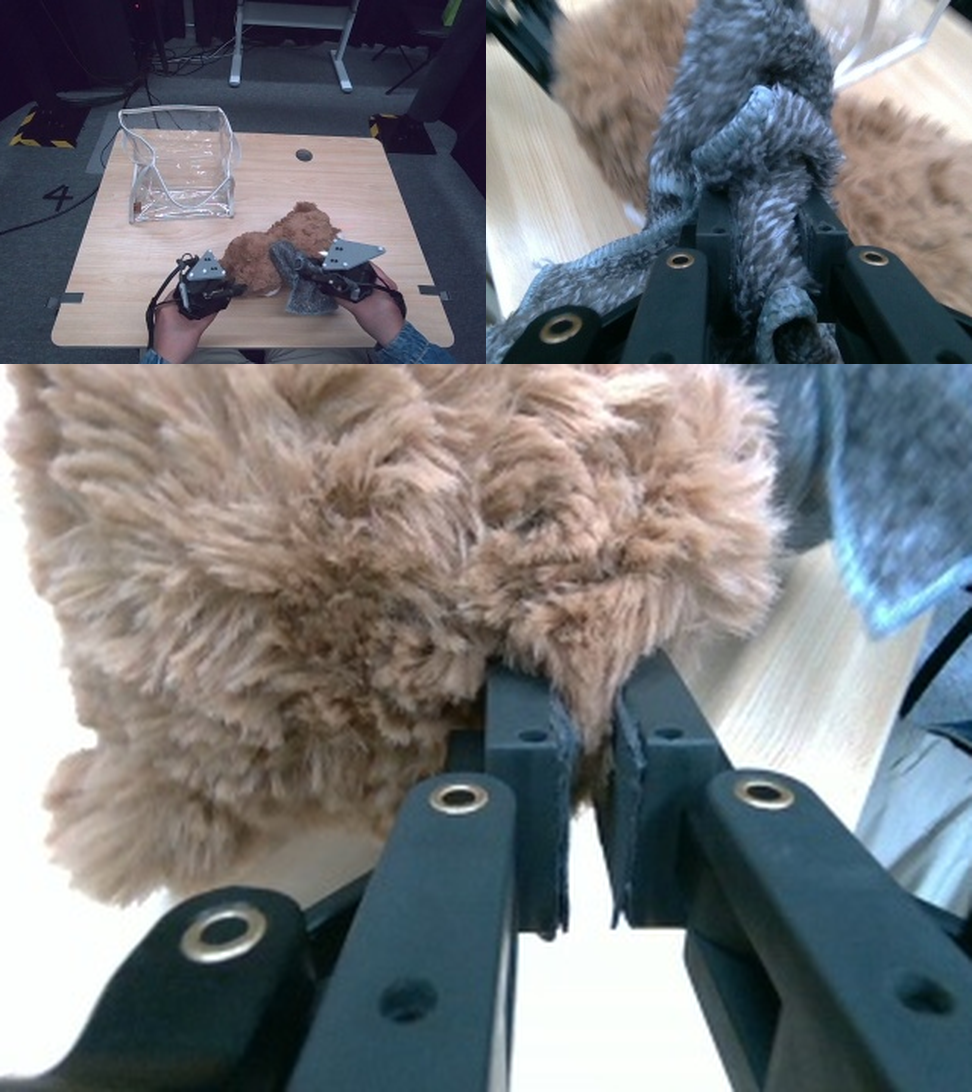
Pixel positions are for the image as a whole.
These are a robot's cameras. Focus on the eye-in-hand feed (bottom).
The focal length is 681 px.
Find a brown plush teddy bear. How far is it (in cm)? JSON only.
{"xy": [385, 578], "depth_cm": 9.3}
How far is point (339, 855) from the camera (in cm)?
17.9
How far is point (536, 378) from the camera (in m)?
0.089
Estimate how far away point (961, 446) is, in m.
0.144
